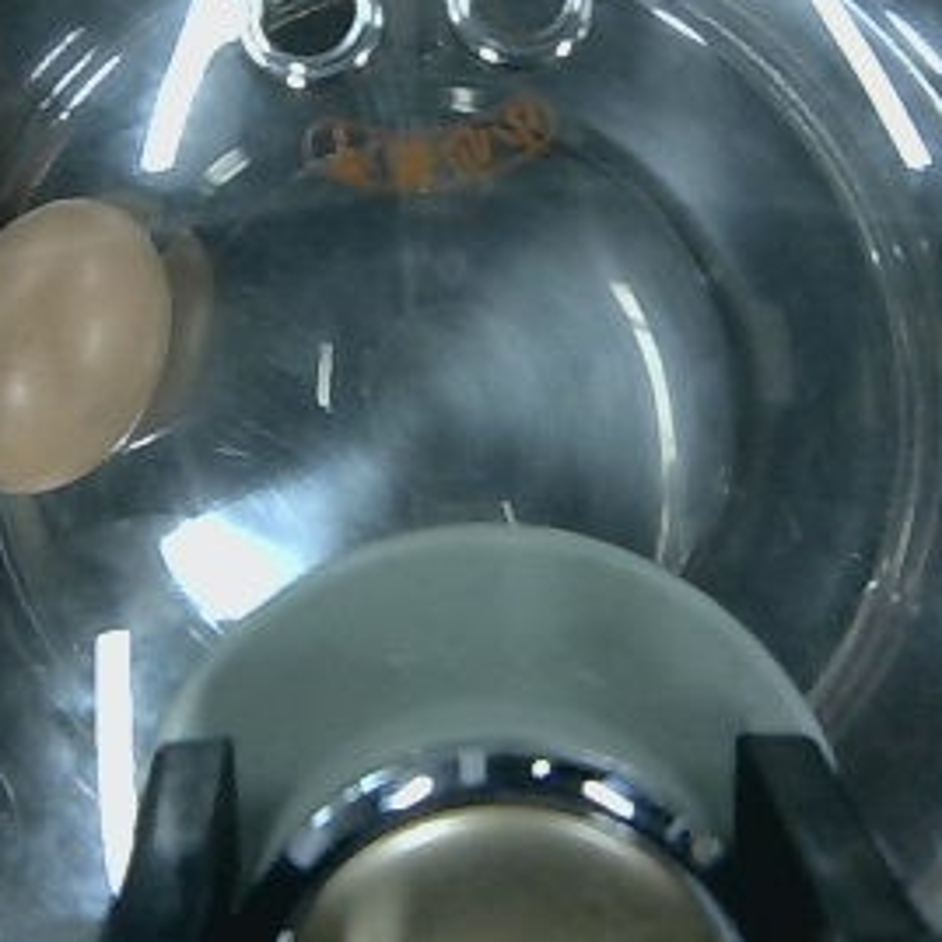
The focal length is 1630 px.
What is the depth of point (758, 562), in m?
0.276
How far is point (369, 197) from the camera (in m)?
0.269
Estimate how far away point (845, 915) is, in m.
0.120
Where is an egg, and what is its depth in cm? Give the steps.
Position in the image: (61, 309)
Opposite edges: (52, 204), (52, 488)
Size in pixels = 488 - 204 = 284 px
Physical size ≈ 4.5 cm
Distance from the camera = focal length × physical size / size in pixels = 1630 × 4.5 / 284 = 25.8 cm
